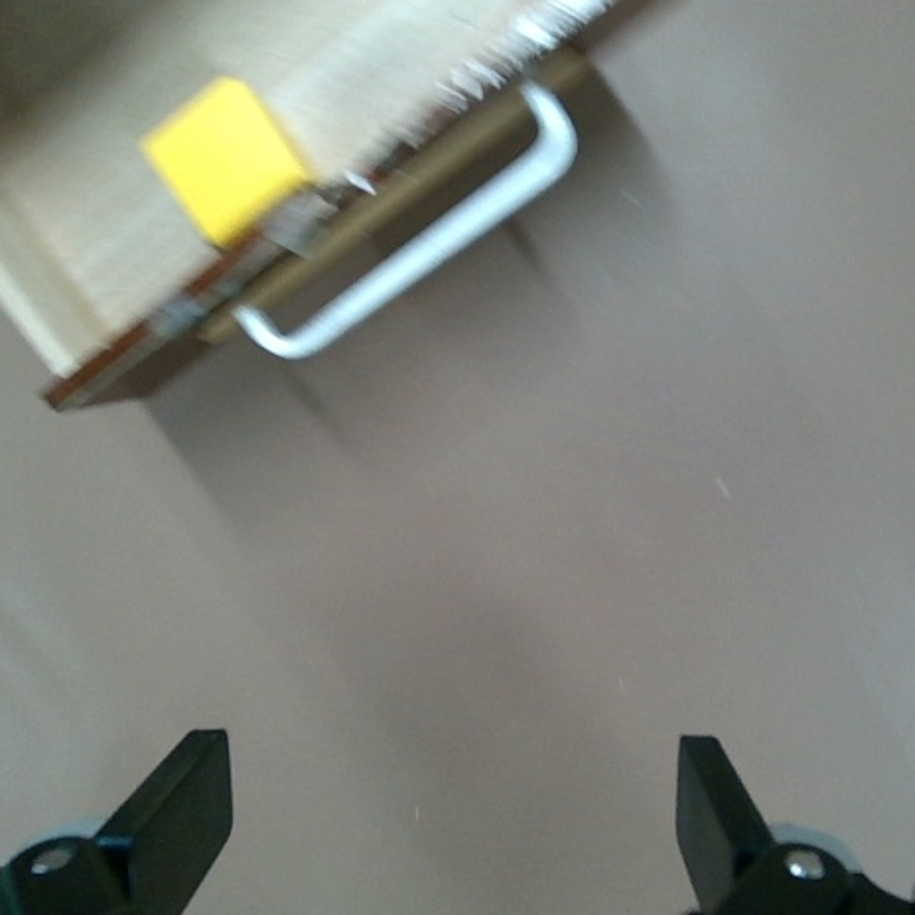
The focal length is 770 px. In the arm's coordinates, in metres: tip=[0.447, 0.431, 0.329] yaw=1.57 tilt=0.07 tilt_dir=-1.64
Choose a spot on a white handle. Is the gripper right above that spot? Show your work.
White handle: at (521, 182)
Going straight down, the gripper lands at: (529, 510)
Gap right in the picture: about 0.005 m
Gap up in the picture: about 0.167 m
Picture right, in the arm's axes = (cos(yaw), sin(yaw)) = (cos(1.57), sin(1.57)) = (0.001, 1.000)
Picture up, in the arm's axes = (-sin(yaw), cos(yaw)) = (-1.000, 0.001)
Move = gap right * picture right + gap up * picture up = 0.005 * (0.001, 1.000) + 0.167 * (-1.000, 0.001) = (-0.167, 0.005) m
New position = tip + move = (0.447, 0.431) + (-0.167, 0.005) = (0.280, 0.436) m
Distance to move = sqrt((-0.167)^2 + 0.005^2) = 0.167 m
Lined up (within 0.02 m)? 0.167 >= 0.02, so no
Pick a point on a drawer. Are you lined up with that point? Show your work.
Drawer: at (18, 113)
Going straight down, the gripper lands at: (529, 510)
Gap right in the picture: about -0.239 m
Gap up in the picture: about 0.214 m
Picture right, in the arm's axes = (cos(yaw), sin(yaw)) = (cos(1.57), sin(1.57)) = (0.001, 1.000)
Picture up, in the arm's axes = (-sin(yaw), cos(yaw)) = (-1.000, 0.001)
Move = gap right * picture right + gap up * picture up = -0.239 * (0.001, 1.000) + 0.214 * (-1.000, 0.001) = (-0.214, -0.239) m
New position = tip + move = (0.447, 0.431) + (-0.214, -0.239) = (0.233, 0.192) m
Distance to move = sqrt((-0.214)^2 + (-0.239)^2) = 0.321 m
Lined up (within 0.02 m)? 0.321 >= 0.02, so no
